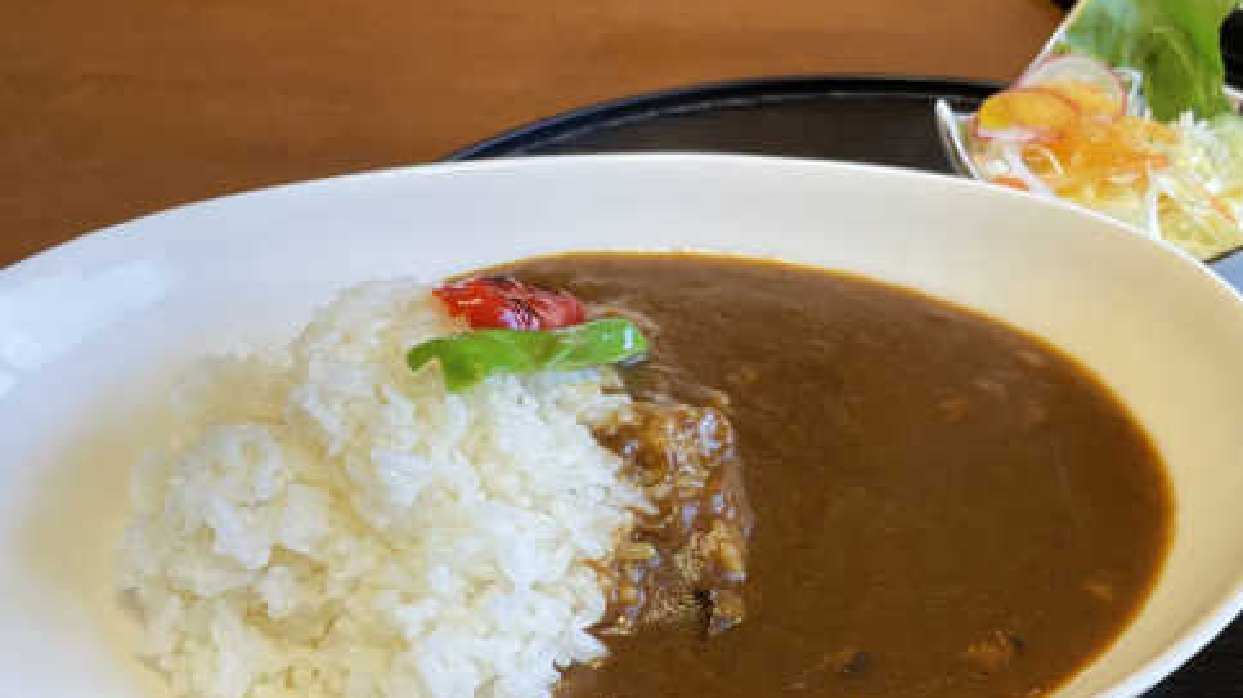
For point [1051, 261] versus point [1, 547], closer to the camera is point [1, 547].
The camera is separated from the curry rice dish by 38.3 cm.
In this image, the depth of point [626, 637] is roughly 37.3 cm.
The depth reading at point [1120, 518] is 39.3 cm.
